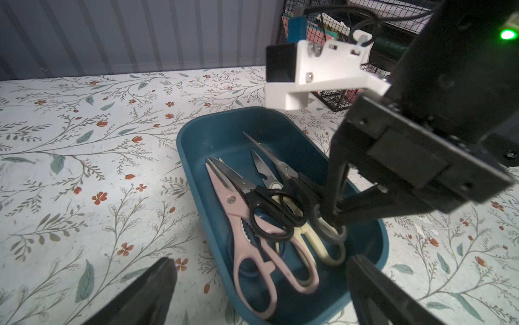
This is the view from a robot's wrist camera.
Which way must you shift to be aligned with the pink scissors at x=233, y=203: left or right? For the pink scissors at x=233, y=203, it's left.
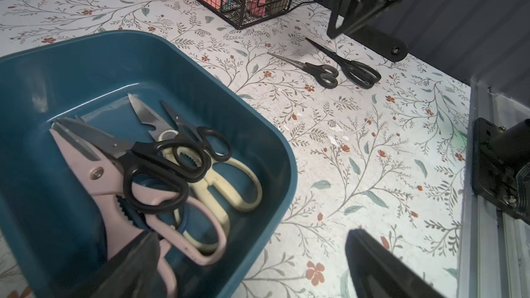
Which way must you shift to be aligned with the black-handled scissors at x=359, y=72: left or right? For the black-handled scissors at x=359, y=72, it's right.
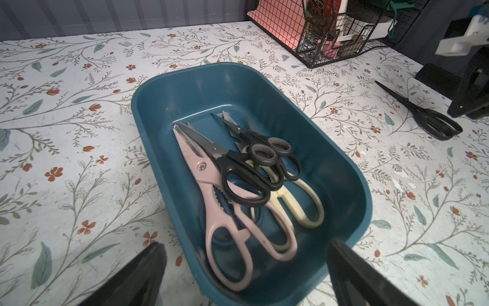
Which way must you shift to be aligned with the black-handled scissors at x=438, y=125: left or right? For the black-handled scissors at x=438, y=125, it's right.
